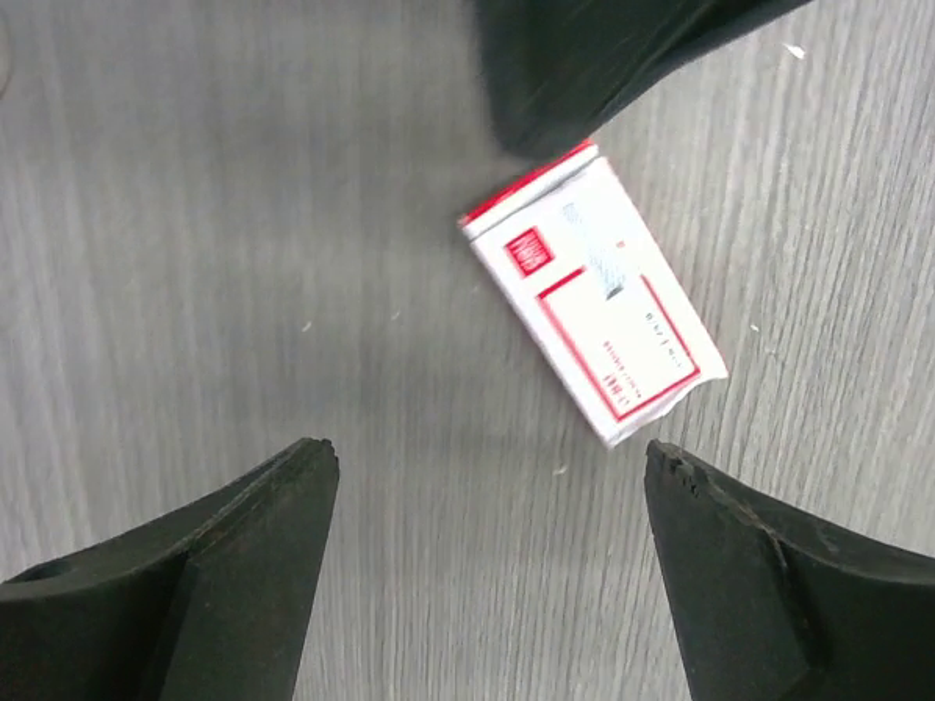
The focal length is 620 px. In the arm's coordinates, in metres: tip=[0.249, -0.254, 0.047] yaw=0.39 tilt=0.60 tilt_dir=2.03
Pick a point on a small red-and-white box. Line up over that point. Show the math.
Small red-and-white box: at (594, 299)
Spot straight below the gripper: (494, 411)
Error right in the picture ≈ 0.026 m
Error up in the picture ≈ 0.035 m
Picture right, in the arm's axes = (cos(yaw), sin(yaw)) = (cos(0.39), sin(0.39)) = (0.925, 0.380)
Picture up, in the arm's axes = (-sin(yaw), cos(yaw)) = (-0.380, 0.925)
Move = error right × picture right + error up × picture up = 0.026 × (0.925, 0.380) + 0.035 × (-0.380, 0.925) = (0.011, 0.042) m
New position = tip + move = (0.249, -0.254) + (0.011, 0.042) = (0.260, -0.212) m
Length of the move = √(0.011² + 0.042²) = 0.043 m
Lined up before the move (within 0.02 m)? 0.043 ≥ 0.02, so no
